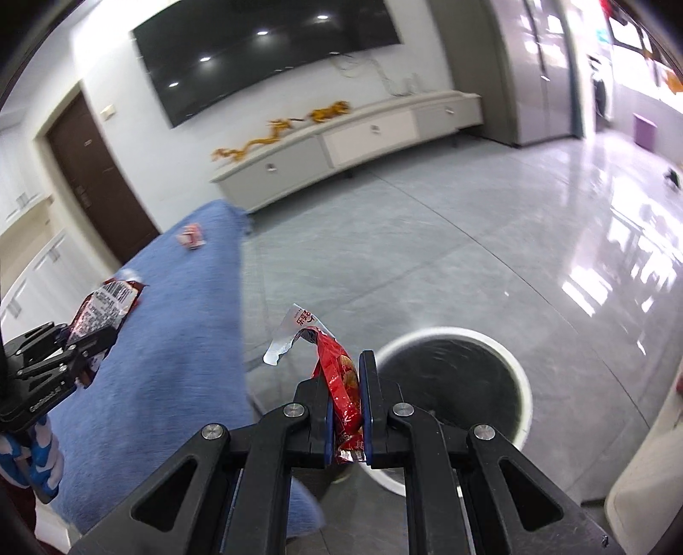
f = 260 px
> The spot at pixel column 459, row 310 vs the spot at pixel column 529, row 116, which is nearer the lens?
the spot at pixel column 459, row 310
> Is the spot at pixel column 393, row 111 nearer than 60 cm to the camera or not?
no
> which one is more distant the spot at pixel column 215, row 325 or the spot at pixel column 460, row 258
the spot at pixel column 460, row 258
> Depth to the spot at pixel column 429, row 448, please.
6.1 cm
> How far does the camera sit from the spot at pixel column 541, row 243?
74.5 cm
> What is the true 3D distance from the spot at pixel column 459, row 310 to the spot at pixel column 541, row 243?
44.6 cm
